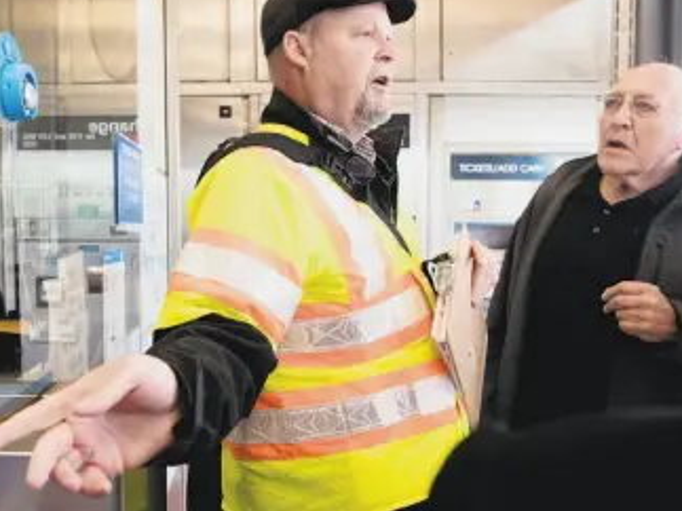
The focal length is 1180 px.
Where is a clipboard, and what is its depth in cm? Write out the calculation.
Position in the image: (461, 326)
Edges: (461, 229), (469, 429)
Span in the image = sqrt((469 - 461)^2 + (429 - 229)^2) = 200 px
True span ≈ 30.9 cm
Depth = focal length * true span / span in the image = 1180 * 30.9 / 200 = 182.3 cm
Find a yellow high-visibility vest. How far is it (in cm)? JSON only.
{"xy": [324, 345], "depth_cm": 168.9}
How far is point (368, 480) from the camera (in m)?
1.70
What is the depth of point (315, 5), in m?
1.81
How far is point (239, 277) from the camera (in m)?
1.52
